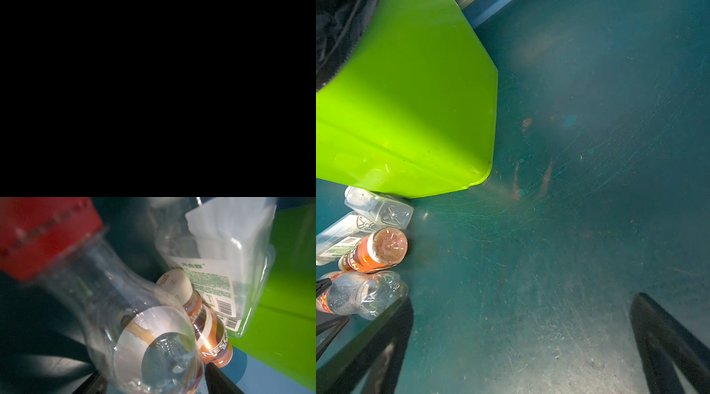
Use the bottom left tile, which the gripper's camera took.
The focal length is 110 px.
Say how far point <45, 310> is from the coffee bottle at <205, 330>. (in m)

0.121 m

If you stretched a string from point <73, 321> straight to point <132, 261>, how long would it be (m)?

0.055 m

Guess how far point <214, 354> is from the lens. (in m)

0.127 m

